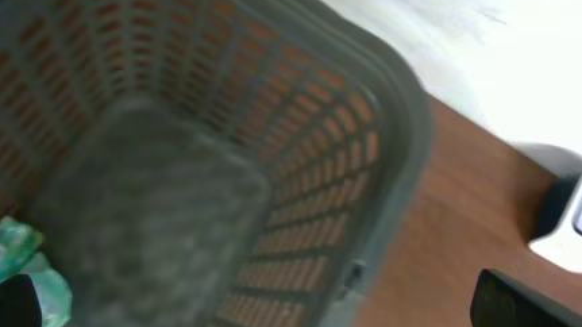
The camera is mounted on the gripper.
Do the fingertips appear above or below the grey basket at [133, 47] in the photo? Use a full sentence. In the photo, the fingertips are below the grey basket at [133, 47].
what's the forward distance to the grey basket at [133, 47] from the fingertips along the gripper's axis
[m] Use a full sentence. Depth-wise, along the approach, the grey basket lies in front of the fingers by 0.367 m.
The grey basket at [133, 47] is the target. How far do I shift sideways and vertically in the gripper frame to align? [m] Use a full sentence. Move the gripper 0.125 m to the left and 0.038 m down.
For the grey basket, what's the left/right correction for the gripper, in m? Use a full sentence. Measured sideways from the fingers, the position of the grey basket is 0.125 m to the left.
